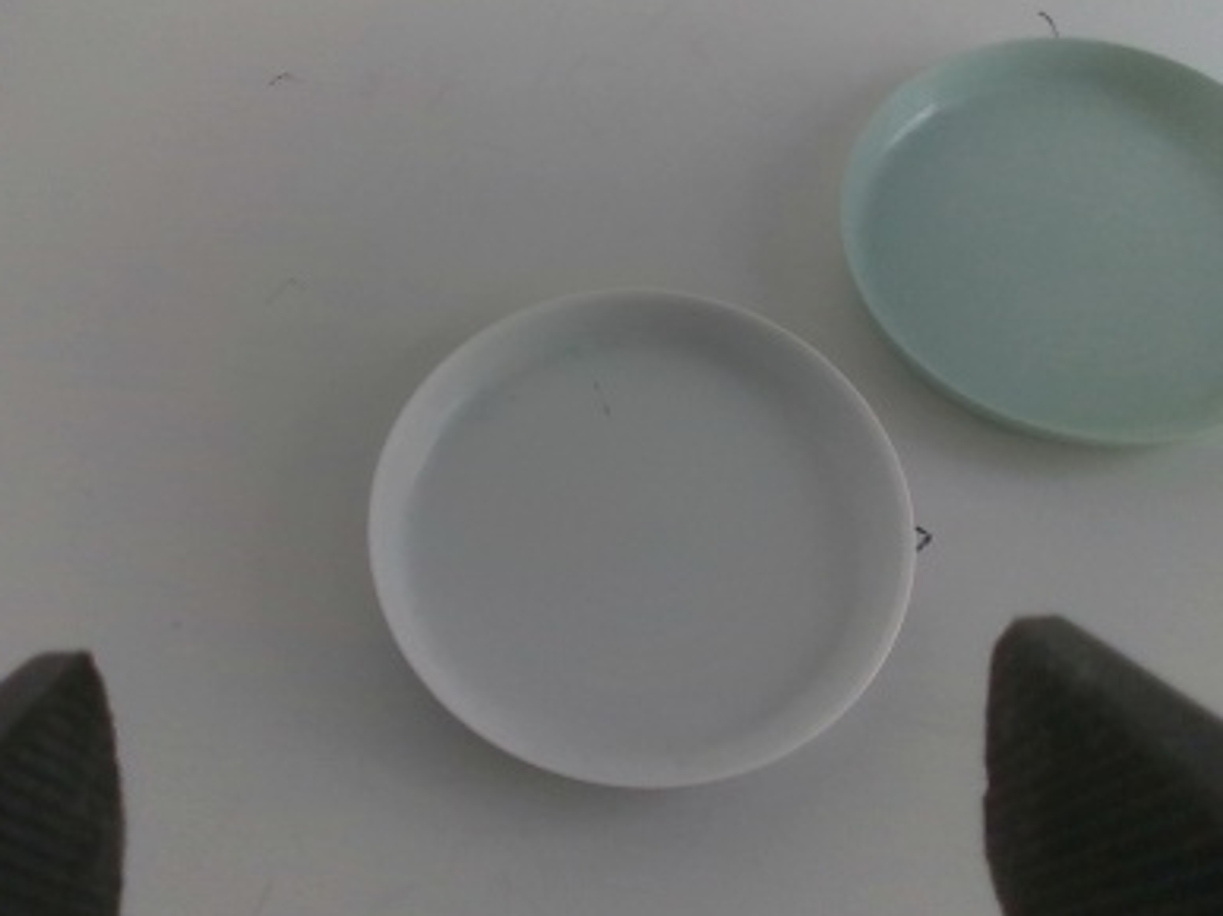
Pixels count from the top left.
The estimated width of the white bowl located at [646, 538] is 7 inches.
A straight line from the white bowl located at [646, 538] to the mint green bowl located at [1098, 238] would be 9 inches long.
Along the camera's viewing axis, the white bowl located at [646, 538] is 20 inches out.
